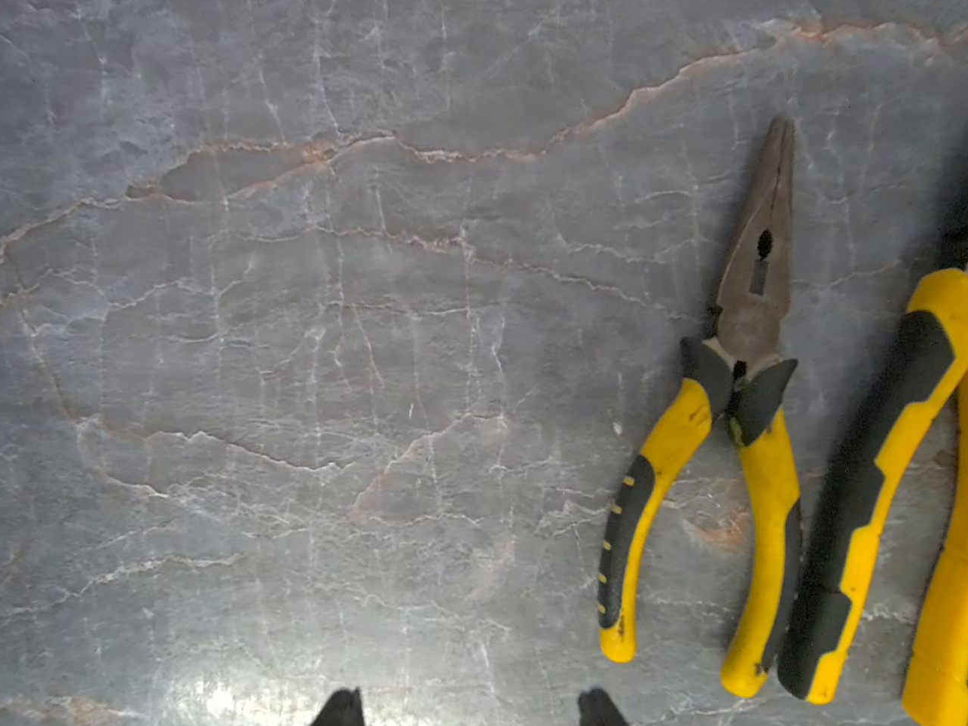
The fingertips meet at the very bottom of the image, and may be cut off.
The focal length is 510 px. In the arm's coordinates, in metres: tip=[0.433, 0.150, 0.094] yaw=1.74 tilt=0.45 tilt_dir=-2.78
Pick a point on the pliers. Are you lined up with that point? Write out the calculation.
Pliers: pixel (738, 374)
Spot straight below the gripper: (487, 587)
Gap right in the picture ~ 0.079 m
Gap up in the picture ~ 0.068 m
Picture right, in the arm's axes = (cos(yaw), sin(yaw)) = (cos(1.74), sin(1.74)) = (-0.168, 0.986)
Picture up, in the arm's axes = (-sin(yaw), cos(yaw)) = (-0.986, -0.168)
Move = gap right * picture right + gap up * picture up = 0.079 * (-0.168, 0.986) + 0.068 * (-0.986, -0.168) = (-0.080, 0.066) m
Target = tip + move = (0.433, 0.150) + (-0.080, 0.066) = (0.353, 0.216) m
Distance to move = sqrt((-0.080)**2 + 0.066**2) = 0.104 m
Lined up (within 0.02 m)? 0.104 >= 0.02, so no
